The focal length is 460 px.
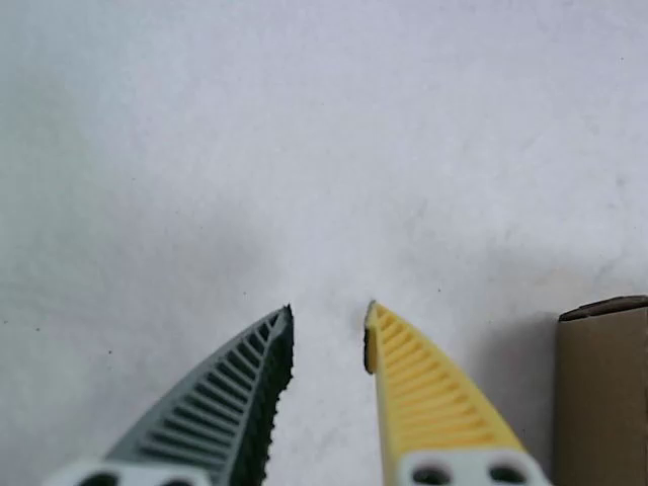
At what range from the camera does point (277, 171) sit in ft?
0.658

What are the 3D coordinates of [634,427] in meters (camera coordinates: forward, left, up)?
(0.151, -0.102, -0.061)

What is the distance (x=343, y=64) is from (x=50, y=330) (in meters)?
0.169

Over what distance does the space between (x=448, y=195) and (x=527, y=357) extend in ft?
0.254

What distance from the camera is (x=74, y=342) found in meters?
0.174

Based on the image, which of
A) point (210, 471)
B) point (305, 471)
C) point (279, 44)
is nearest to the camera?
point (210, 471)

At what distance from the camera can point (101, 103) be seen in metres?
0.198

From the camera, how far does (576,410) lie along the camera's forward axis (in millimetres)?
184

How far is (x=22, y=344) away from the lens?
0.563ft

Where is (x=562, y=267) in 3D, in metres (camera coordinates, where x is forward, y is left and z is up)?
(0.206, -0.106, -0.011)

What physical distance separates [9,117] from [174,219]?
8.1 centimetres

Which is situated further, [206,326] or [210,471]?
[206,326]

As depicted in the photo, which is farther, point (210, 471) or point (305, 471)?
point (305, 471)

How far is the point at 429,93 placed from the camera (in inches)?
8.64

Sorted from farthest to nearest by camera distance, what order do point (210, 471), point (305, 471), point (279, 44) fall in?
point (279, 44) > point (305, 471) > point (210, 471)

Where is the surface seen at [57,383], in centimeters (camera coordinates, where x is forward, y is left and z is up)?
(17.0, 10.0, -5.2)

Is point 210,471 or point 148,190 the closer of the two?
point 210,471

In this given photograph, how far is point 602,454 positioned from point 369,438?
84 mm

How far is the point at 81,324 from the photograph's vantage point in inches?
6.93

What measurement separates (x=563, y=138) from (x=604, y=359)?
108 mm

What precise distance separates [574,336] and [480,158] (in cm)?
8.8

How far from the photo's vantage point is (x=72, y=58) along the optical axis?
20.1cm

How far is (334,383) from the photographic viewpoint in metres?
0.183
